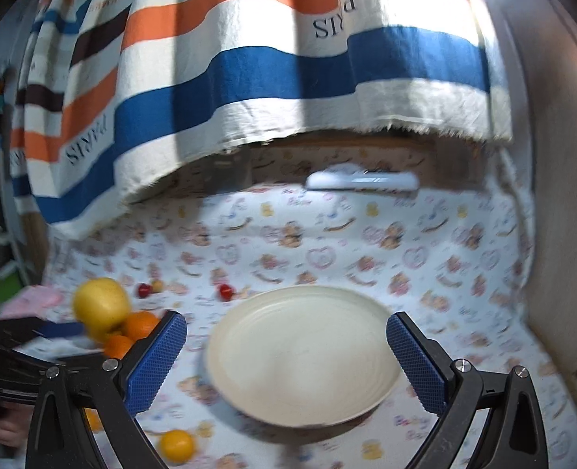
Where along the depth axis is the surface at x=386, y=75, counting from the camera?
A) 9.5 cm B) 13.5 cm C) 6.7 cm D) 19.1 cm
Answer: D)
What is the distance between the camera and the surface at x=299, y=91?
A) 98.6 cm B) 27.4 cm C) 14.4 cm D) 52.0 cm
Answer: B)
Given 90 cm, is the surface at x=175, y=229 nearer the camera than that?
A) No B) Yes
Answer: B)
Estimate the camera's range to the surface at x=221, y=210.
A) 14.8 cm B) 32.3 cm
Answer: B)
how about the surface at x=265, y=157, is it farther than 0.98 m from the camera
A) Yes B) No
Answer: B)
